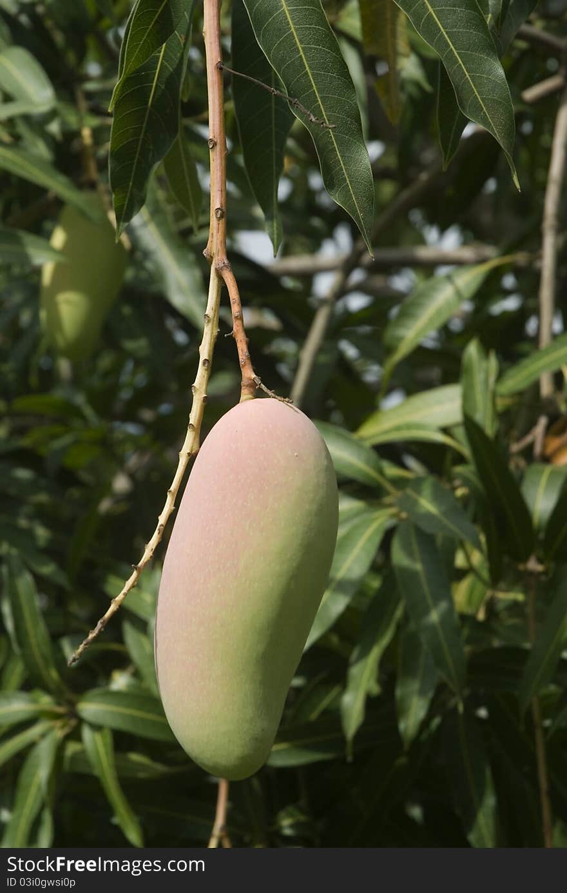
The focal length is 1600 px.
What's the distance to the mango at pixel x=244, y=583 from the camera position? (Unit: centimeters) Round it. It's roughly 60 centimeters from the lens.
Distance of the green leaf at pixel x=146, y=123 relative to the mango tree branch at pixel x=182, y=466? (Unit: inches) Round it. It comes to 7 inches.
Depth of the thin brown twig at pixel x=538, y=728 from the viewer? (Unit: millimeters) That's 1000 millimeters.
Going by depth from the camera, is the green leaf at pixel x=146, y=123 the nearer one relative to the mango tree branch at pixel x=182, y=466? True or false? false
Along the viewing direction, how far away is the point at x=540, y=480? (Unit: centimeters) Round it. It's 109 centimeters away.
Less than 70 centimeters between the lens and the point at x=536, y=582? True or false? false
